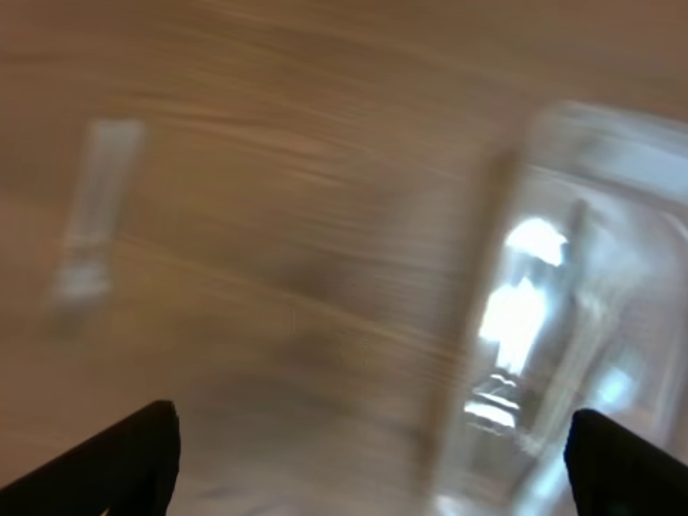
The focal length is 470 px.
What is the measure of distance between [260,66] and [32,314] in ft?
0.90

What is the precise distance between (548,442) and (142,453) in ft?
1.14

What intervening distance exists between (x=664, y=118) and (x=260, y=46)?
33.4 centimetres

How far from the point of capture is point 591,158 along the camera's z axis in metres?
0.36

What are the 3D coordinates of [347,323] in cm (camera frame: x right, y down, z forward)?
(0.4, 5.1, 36.9)

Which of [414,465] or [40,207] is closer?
[414,465]

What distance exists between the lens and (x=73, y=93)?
399 millimetres

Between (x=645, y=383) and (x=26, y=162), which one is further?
(x=26, y=162)

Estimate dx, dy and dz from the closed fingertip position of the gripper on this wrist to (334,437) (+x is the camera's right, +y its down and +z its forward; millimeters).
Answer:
(-12, 107, 270)

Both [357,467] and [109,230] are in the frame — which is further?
[109,230]

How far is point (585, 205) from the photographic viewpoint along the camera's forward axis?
357mm

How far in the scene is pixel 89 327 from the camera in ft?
1.27

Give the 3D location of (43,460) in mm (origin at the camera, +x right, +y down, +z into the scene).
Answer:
(-238, 161, 383)

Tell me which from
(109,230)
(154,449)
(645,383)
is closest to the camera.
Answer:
(154,449)

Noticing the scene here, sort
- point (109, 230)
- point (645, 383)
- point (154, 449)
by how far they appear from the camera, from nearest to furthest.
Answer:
point (154, 449) < point (645, 383) < point (109, 230)

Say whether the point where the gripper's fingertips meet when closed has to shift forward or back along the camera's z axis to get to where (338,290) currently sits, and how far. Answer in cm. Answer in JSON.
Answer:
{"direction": "forward", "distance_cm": 27.6}

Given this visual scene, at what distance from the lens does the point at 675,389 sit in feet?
1.13

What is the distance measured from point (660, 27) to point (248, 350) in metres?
0.42

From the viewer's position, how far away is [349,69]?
38.1 centimetres

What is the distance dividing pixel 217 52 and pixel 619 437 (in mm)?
403

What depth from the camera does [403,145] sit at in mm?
373

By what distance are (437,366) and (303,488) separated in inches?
5.59

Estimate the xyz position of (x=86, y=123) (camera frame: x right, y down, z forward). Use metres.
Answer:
(-0.211, -0.110, 0.396)

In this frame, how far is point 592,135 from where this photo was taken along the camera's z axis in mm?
361

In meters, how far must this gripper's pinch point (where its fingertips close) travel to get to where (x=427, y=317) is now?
0.28

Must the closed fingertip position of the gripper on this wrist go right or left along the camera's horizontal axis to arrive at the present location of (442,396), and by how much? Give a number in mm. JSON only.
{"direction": "right", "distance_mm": 72}

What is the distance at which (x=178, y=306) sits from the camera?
15.00 inches
